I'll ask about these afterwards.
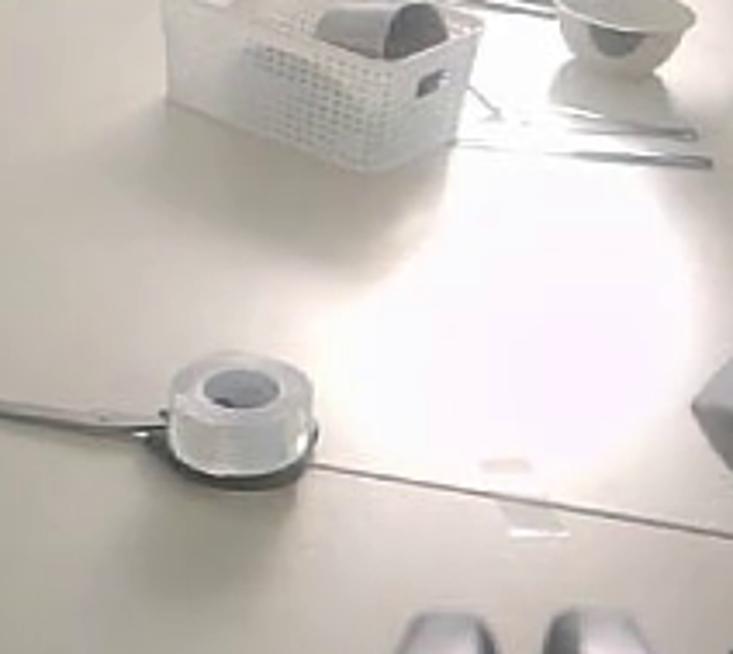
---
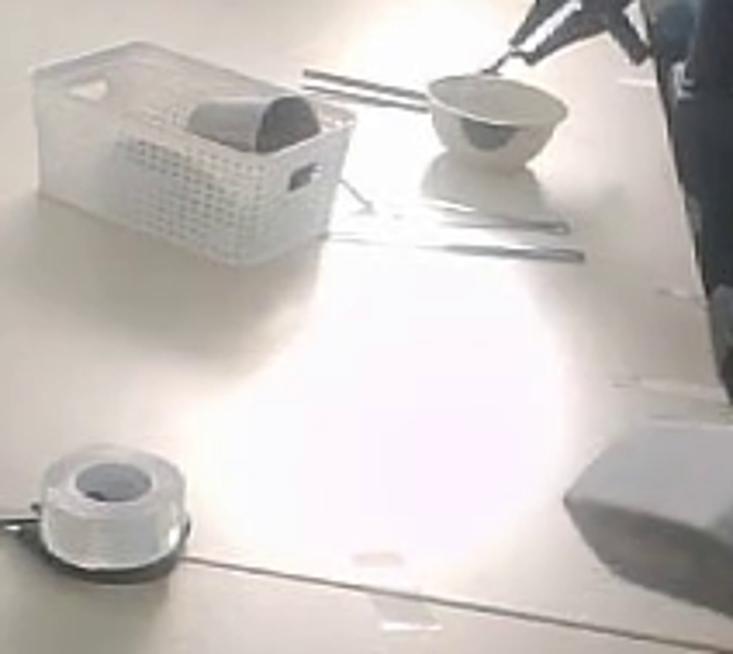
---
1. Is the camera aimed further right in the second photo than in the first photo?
yes
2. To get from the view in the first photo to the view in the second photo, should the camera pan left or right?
right
